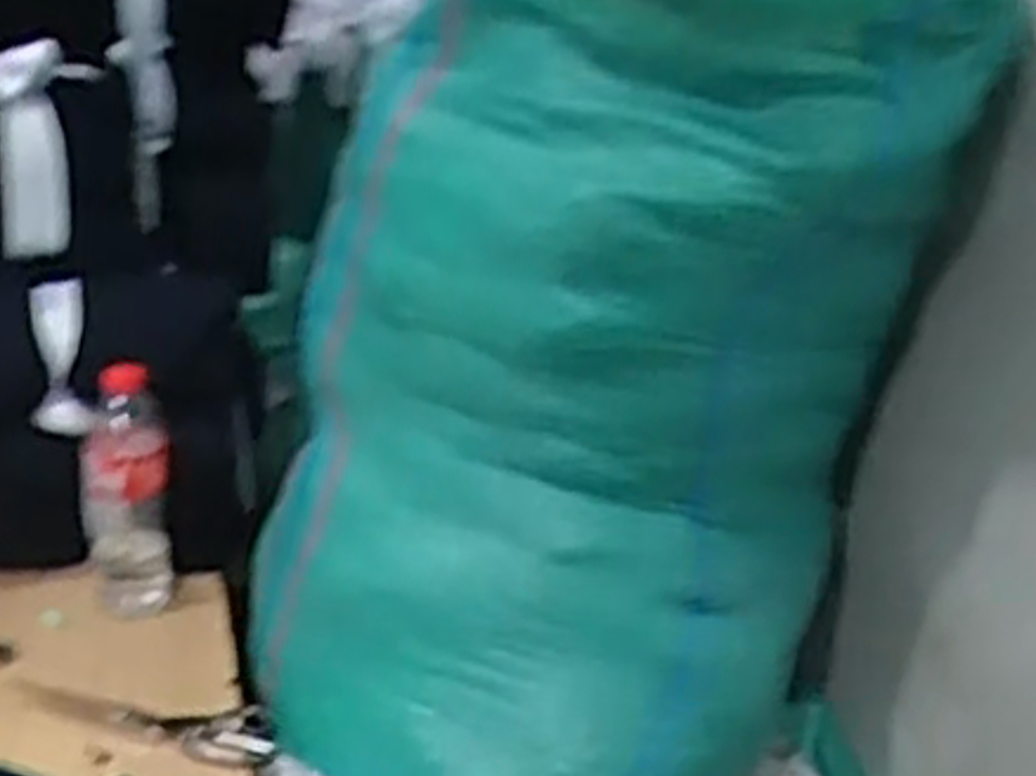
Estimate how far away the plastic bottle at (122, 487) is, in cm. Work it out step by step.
Edges: (122, 361), (132, 615)
Real size ≈ 22.5 cm
Size in the image = √((132 - 122)² + (615 - 361)²) = 254 px
Focal length ≈ 1540 px
Depth = focal length · real size / size in the image = 1540 · 22.5 / 254 = 136.4 cm
